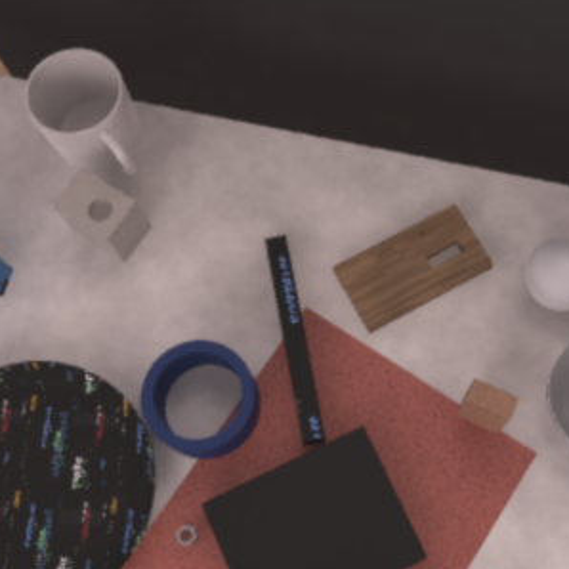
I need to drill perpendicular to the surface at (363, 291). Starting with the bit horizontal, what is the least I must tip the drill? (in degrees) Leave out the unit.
89
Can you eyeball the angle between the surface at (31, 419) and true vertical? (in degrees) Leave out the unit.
90
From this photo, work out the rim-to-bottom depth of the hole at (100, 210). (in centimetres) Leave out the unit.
1
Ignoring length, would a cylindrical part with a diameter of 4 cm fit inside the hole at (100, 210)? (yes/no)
No
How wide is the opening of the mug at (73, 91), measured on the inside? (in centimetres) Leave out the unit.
8
